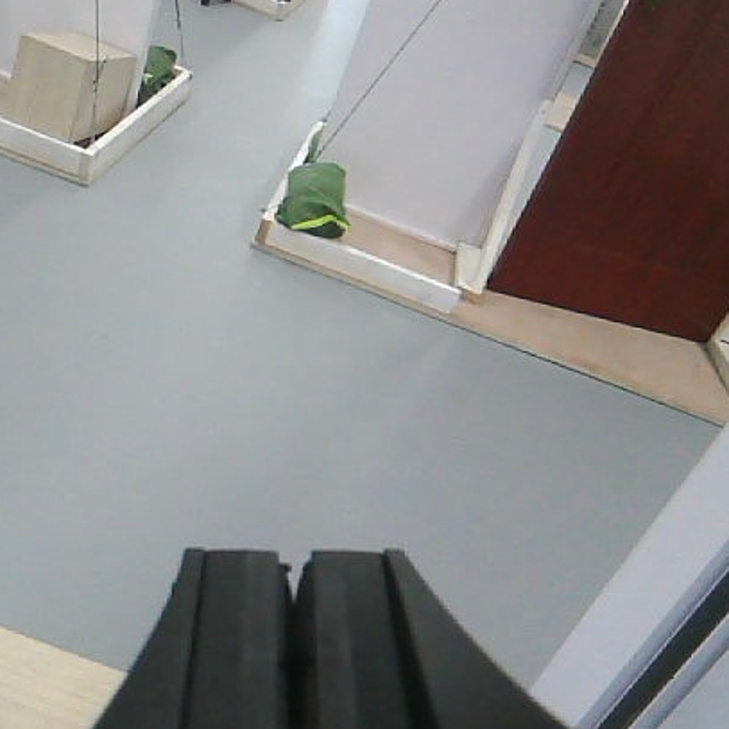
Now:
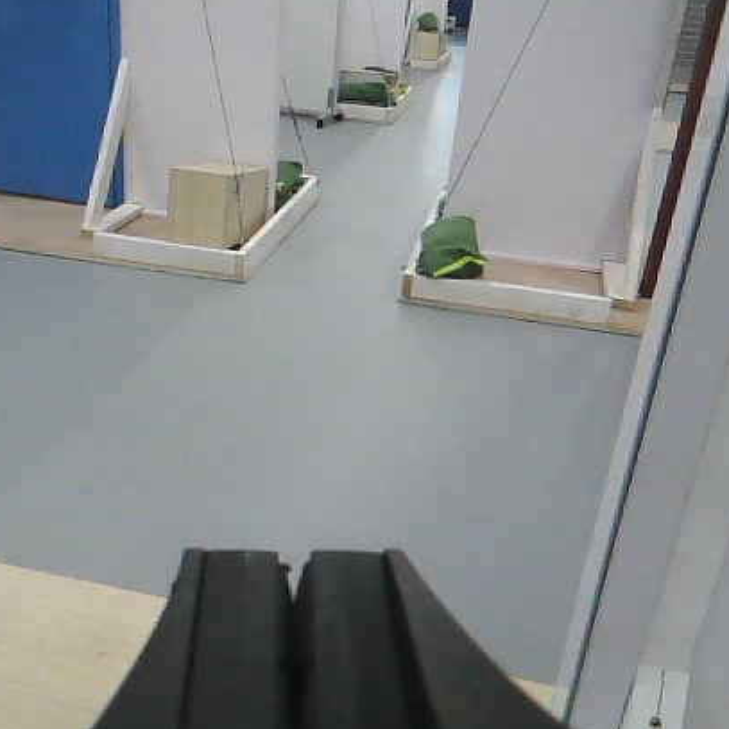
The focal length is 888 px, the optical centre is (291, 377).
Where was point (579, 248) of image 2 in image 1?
[440, 220]
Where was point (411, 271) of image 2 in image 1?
[270, 216]
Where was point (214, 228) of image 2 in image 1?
[62, 116]
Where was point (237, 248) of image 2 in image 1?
[85, 144]
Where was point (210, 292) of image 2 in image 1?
[45, 192]
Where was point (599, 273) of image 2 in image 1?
[453, 253]
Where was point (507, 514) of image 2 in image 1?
[315, 527]
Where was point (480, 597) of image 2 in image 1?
hidden
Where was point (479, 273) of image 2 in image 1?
[338, 235]
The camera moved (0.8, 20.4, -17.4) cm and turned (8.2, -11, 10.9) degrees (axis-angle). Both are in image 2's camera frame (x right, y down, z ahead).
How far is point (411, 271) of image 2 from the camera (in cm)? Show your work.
In image 1: (270, 216)
Lens distortion: small
Without the rotation = (270, 216) rotated by (-8.2, 11, -10.9) degrees = (422, 334)
Disparity in y = 334 - 271 = 63 px
Pixels from centre = 334 - 377 = -43 px
Depth = (focal length * move down - pixels from centre * move ahead) / disparity = (888 * 20.4 - (-43) * (-17.4)) / 63 = (18115.2 - 748.2) / 63 = 17367 / 63 = 275.7 cm
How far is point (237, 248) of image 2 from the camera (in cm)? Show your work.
In image 1: (85, 144)
Lens distortion: small
Without the rotation = (85, 144) rotated by (-8.2, 11, -10.9) degrees = (235, 305)
Disparity in y = 305 - 248 = 57 px
Pixels from centre = 305 - 377 = -72 px
Depth = (focal length * move down - pixels from centre * move ahead) / disparity = (888 * 20.4 - (-72) * (-17.4)) / 57 = (18115.2 - 1252.8) / 57 = 16862.4 / 57 = 295.8 cm
